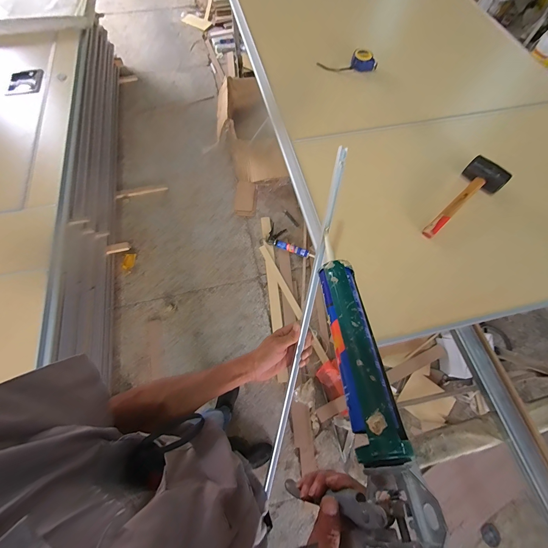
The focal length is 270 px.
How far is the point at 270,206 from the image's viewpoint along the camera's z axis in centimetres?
197.2

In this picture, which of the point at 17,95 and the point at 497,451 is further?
the point at 17,95

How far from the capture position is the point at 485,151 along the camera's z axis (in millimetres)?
885

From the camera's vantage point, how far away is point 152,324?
5.279ft

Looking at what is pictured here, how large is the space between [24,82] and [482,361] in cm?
279.2

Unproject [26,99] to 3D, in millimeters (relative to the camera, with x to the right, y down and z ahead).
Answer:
(-1577, -1113, 1702)

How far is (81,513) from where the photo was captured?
0.224 meters

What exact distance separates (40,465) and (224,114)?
204.5 centimetres

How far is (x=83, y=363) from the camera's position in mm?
383

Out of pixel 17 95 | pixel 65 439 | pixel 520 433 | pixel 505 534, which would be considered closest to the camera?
pixel 65 439

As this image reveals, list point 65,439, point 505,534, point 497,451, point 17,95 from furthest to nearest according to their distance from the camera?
1. point 17,95
2. point 497,451
3. point 505,534
4. point 65,439

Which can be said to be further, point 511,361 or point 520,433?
point 511,361

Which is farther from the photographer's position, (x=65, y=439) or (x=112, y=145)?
(x=112, y=145)

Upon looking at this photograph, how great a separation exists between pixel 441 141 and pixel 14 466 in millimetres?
1178

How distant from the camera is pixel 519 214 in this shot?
0.766 meters

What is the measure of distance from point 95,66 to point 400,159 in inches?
98.75

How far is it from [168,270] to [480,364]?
1618 mm

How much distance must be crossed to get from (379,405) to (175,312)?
5.006 feet

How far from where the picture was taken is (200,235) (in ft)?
6.042

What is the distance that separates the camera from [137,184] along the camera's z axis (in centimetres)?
205.1

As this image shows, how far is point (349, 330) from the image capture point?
1.079ft

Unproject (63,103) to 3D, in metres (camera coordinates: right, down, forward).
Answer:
(-1.236, -1.001, 1.567)

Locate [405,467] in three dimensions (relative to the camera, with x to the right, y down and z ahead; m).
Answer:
(0.123, 0.181, 0.250)
